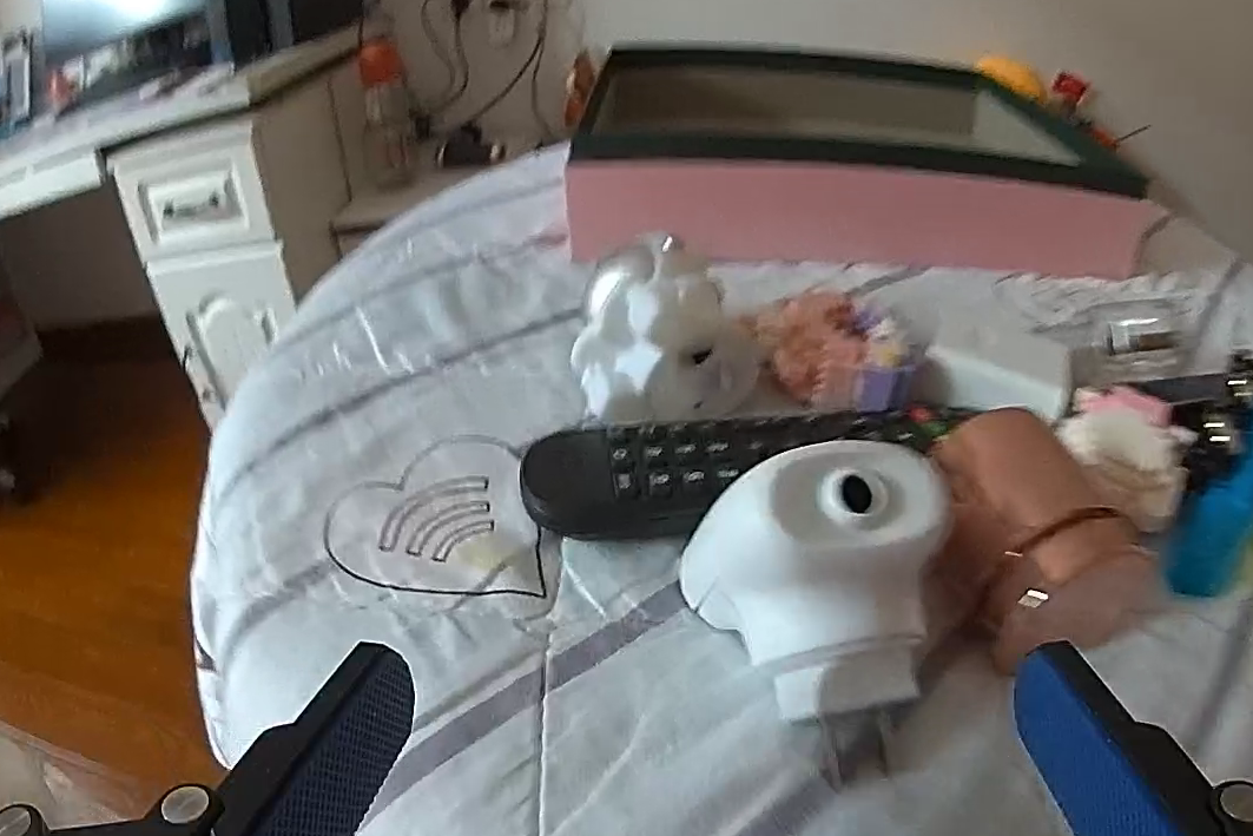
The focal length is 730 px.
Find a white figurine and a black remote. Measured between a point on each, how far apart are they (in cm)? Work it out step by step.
White figurine: pixel (663, 351), depth ~ 20.4 cm
Black remote: pixel (609, 479), depth ~ 18.0 cm
Gap in the image plane ~ 3.7 cm
Depth gap = 20.4 - 18.0 = 2.4 cm
Distance = sqrt(gap in the image plane**2 + depth gap**2) = sqrt(3.7**2 + 2.4**2) = 4.4 cm
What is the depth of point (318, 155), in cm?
96.2
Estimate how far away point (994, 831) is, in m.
0.122
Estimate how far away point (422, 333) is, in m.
0.255
